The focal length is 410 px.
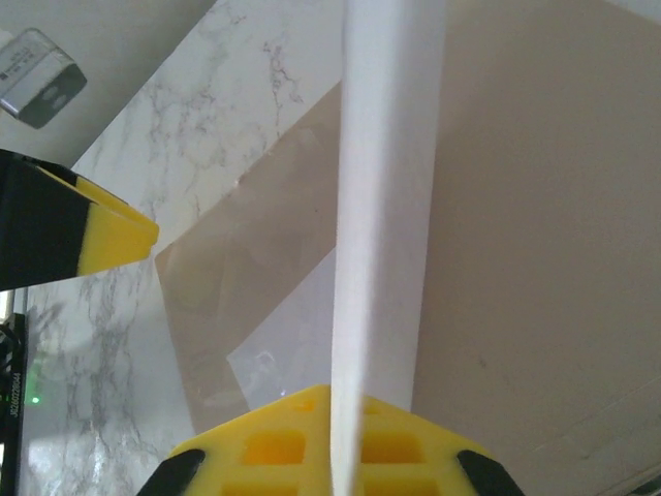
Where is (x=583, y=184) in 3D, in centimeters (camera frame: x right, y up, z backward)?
(10.5, 2.8, -16.8)

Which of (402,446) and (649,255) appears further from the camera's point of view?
(649,255)

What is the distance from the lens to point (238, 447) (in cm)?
6.6

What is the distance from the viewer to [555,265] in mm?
163

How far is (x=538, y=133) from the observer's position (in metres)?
0.19

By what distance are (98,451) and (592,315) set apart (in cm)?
32.3

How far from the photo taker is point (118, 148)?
0.45 meters

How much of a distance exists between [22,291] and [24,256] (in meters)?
0.37

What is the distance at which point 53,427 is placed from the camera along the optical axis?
0.33 meters

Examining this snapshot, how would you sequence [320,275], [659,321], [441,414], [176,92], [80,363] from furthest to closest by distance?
[176,92], [80,363], [320,275], [441,414], [659,321]

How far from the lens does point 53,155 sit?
533 mm

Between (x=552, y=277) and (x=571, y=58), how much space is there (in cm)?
10.8

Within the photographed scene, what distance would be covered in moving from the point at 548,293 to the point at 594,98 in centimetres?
9.1

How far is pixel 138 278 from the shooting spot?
13.27 inches

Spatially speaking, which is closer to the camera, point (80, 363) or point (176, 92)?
point (80, 363)

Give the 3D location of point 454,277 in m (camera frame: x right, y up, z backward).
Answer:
(0.057, -0.012, -0.185)

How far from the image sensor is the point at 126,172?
41.9 cm

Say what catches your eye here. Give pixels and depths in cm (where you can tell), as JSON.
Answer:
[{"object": "sheet", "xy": [387, 207]}, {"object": "folder", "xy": [537, 207], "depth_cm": 17.5}]
